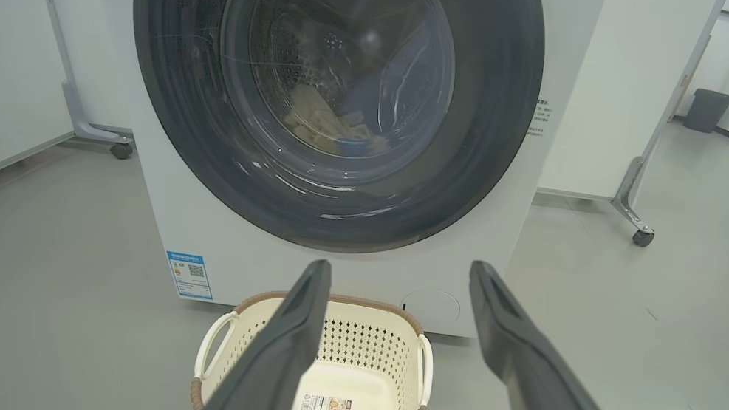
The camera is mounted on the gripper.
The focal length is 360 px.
Looking at this photo, would you say point (x=325, y=386) is nearer to the camera than point (x=665, y=224)? Yes or no? Yes
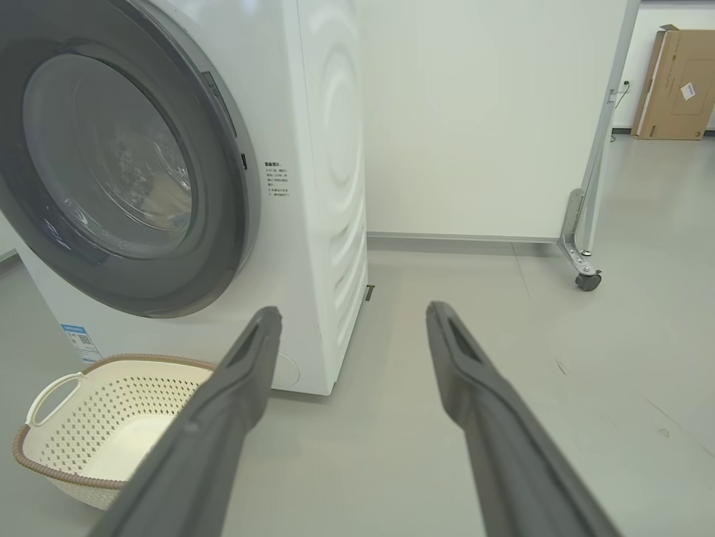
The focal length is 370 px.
Looking at this photo, would you say point (x=576, y=367) is nearer to the camera than the cardboard box at pixel (x=683, y=81)? Yes or no? Yes
